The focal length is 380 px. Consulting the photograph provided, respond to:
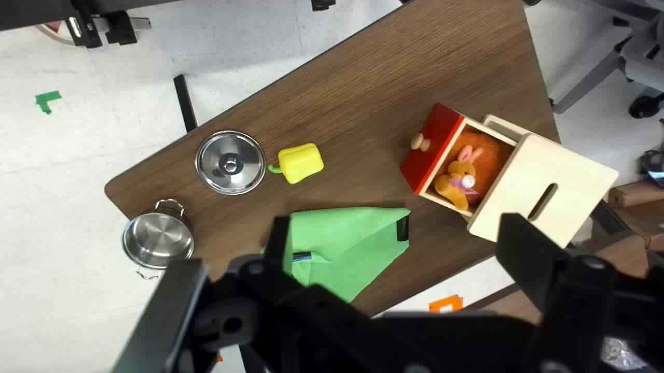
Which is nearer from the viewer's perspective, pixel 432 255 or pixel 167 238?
pixel 167 238

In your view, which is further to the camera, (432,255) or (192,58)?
(192,58)

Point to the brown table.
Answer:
[358, 119]

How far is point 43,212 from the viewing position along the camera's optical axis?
51.47 inches

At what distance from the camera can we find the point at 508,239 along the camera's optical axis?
15.3 cm

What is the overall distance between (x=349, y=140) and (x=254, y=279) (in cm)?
46.6

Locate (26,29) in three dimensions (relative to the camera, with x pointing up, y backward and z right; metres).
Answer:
(0.446, -1.071, -0.860)

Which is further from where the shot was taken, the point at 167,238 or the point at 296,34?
the point at 296,34

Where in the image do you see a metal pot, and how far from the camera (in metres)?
(158, 240), 0.589 metres

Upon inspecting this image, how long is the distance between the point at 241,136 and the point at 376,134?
0.195 meters

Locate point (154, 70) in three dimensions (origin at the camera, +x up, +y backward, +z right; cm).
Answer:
(35.5, -115.0, -53.8)

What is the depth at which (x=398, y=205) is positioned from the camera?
61.2 centimetres

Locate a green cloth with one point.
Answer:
(347,243)

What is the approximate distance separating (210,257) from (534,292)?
22.19 inches

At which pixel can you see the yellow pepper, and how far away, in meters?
[301,163], 0.546 meters

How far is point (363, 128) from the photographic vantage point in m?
0.555

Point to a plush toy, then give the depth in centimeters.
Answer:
(459,178), 45.3 centimeters

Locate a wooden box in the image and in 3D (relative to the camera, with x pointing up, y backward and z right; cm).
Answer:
(550, 187), at (0.0, -47.5, 27.2)

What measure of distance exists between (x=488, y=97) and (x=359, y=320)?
545 mm

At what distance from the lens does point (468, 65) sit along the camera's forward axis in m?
0.533

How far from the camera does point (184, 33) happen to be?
110.6 cm

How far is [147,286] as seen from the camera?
1502 mm

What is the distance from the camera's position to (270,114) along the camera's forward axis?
534mm
